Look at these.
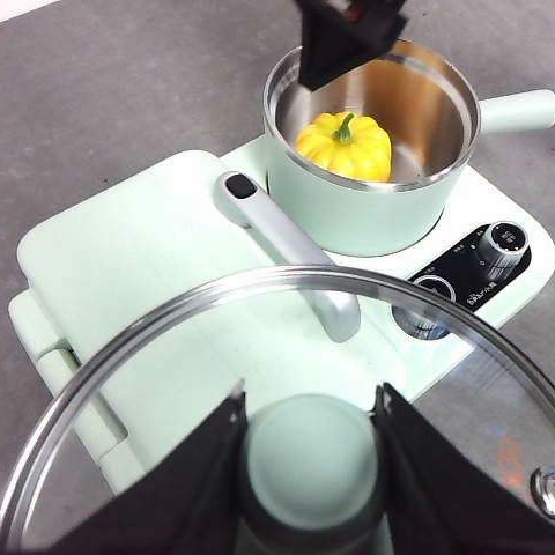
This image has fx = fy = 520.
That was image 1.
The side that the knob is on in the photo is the right.
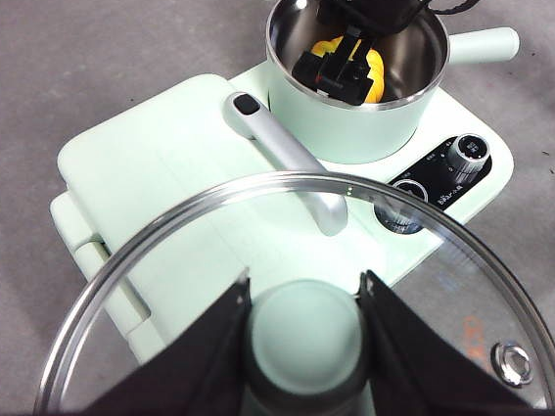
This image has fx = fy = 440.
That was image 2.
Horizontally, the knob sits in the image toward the right.
